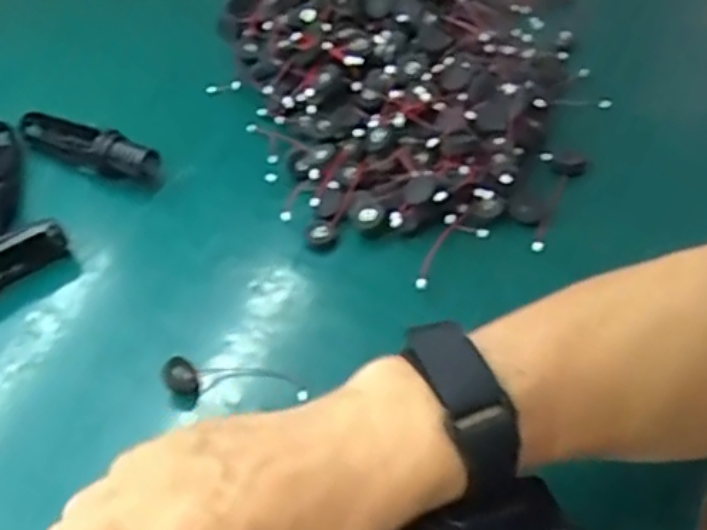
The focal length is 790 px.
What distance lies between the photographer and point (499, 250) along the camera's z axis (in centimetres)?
50.2

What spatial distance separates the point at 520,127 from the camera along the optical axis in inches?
21.44

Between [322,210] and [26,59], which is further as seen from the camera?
[26,59]

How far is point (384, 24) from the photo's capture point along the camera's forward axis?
0.578m

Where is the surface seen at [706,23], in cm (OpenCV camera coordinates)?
(33.7, -23.1, 77.3)

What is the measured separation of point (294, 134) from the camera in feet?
1.872

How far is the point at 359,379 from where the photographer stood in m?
0.317

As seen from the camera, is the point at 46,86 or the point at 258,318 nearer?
the point at 258,318

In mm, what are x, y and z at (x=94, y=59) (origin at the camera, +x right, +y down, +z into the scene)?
(-357, -284, 1077)

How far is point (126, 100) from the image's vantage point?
1.095m

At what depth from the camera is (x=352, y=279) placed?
48.7cm

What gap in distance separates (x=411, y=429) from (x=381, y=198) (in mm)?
242

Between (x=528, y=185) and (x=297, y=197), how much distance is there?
151 mm

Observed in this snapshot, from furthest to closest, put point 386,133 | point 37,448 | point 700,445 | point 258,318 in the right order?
point 386,133, point 258,318, point 37,448, point 700,445

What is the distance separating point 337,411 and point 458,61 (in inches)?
12.46

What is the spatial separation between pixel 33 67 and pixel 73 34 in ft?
0.252

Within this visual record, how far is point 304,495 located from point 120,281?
0.876 ft

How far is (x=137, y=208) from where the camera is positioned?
0.542 m

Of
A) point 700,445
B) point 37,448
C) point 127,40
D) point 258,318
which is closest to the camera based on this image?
point 700,445

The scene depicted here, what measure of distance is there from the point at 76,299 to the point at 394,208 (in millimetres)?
208

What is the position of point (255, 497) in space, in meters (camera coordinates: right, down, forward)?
(-0.034, 0.080, 0.271)

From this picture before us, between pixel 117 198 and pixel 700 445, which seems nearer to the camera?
pixel 700 445

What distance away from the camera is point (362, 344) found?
46.0 centimetres
